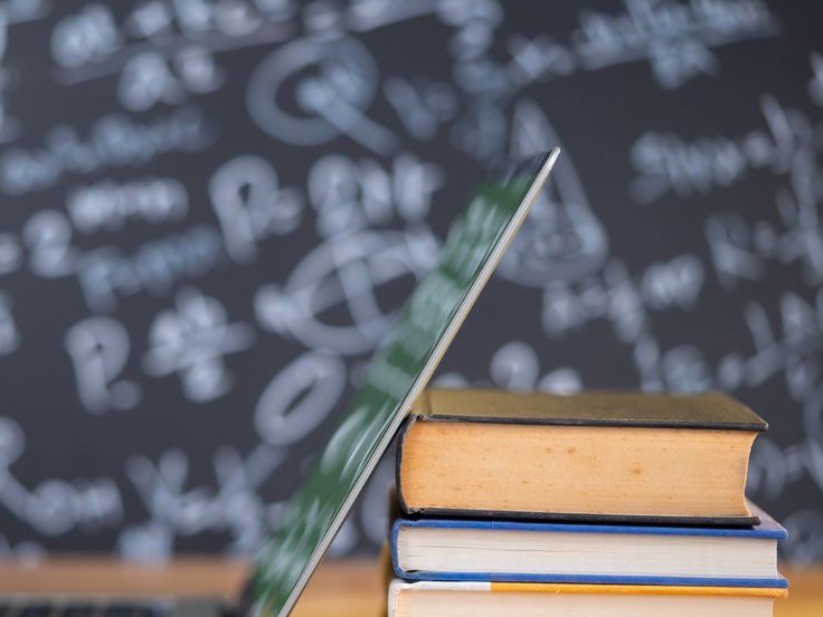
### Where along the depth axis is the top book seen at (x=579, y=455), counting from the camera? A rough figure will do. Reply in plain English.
About 672 mm from the camera.

